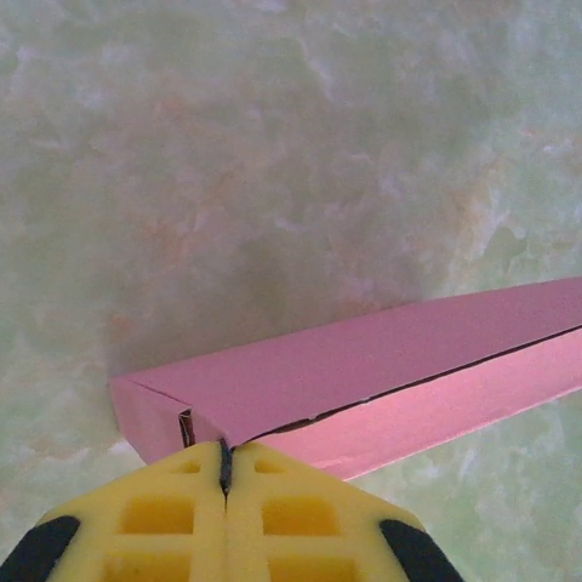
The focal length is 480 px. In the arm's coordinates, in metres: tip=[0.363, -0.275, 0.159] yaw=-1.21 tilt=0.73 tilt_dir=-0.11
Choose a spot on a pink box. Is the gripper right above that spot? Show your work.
Pink box: pixel (355, 394)
Where the gripper would land: (178, 416)
Gap right in the image ≈ 0.039 m
Gap up in the image ≈ 0.007 m
Image right, in the arm's axes = (cos(yaw), sin(yaw)) = (cos(-1.21), sin(-1.21)) = (0.353, -0.936)
Image up, in the arm's axes = (-sin(yaw), cos(yaw)) = (0.936, 0.353)
Move = gap right × image right + gap up × image up = 0.039 × (0.353, -0.936) + 0.007 × (0.936, 0.353) = (0.020, -0.034) m
Goal = tip + move = (0.363, -0.275) + (0.020, -0.034) = (0.383, -0.309) m
Distance to move = √(0.020² + (-0.034)²) = 0.039 m
Lined up (within 0.02 m)? 0.039 ≥ 0.02, so no
